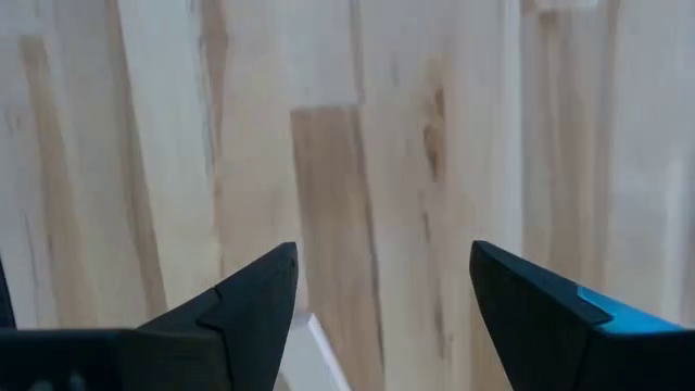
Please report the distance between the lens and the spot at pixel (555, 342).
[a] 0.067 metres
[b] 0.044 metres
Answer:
[a]
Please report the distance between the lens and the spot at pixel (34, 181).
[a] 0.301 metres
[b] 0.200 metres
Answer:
[b]
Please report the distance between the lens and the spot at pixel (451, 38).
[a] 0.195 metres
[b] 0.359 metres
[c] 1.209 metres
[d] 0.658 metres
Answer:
[a]
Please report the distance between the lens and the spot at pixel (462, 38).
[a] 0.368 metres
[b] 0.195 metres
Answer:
[b]
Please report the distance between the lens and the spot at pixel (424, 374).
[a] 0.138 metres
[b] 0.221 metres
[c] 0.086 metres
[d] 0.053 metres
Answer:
[b]
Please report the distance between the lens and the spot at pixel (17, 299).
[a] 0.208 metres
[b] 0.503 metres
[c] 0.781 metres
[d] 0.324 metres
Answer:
[a]
